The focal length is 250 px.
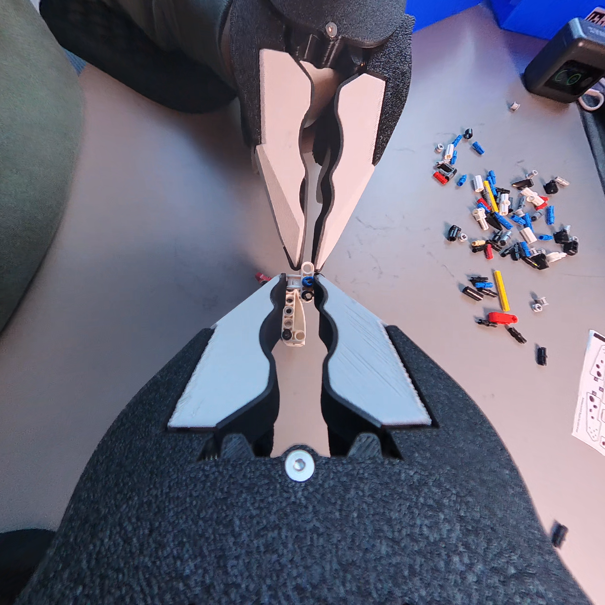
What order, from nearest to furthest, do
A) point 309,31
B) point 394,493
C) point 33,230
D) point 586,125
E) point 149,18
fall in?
1. point 394,493
2. point 309,31
3. point 33,230
4. point 149,18
5. point 586,125

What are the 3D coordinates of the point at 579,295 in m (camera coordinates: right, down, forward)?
(0.280, -0.007, 0.257)

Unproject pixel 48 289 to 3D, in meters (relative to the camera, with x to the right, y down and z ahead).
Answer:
(-0.172, -0.009, 0.172)

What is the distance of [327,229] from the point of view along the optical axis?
0.141m

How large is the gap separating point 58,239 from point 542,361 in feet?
1.310

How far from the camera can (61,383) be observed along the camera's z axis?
15.8 cm

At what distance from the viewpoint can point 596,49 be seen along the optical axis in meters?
0.294

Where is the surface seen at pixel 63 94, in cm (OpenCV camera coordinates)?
(-18.5, -16.1, 19.6)

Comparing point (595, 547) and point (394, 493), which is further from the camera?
point (595, 547)

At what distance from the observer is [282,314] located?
0.159 m

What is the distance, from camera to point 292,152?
129 mm

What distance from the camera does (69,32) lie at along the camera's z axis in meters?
0.218

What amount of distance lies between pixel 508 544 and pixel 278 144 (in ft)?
0.502

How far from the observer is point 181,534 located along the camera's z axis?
4.3 cm

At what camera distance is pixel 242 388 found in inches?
2.84

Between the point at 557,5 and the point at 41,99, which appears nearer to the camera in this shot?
the point at 41,99

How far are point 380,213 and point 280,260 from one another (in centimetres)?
11.1

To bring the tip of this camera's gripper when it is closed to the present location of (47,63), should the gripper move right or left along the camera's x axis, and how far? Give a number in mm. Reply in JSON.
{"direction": "left", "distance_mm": 186}

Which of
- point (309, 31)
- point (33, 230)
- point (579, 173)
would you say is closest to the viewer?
point (309, 31)

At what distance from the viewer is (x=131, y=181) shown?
205 mm

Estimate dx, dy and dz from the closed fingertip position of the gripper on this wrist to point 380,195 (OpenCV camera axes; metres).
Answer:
(0.076, -0.090, 0.096)

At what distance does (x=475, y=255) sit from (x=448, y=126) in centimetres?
16.5

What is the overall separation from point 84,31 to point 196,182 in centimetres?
16.2

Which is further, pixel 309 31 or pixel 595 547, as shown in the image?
pixel 595 547

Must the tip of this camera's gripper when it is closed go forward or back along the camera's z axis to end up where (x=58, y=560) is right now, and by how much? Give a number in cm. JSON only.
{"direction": "back", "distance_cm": 11.0}

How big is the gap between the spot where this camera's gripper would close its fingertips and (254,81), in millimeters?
98

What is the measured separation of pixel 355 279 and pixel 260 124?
133 millimetres
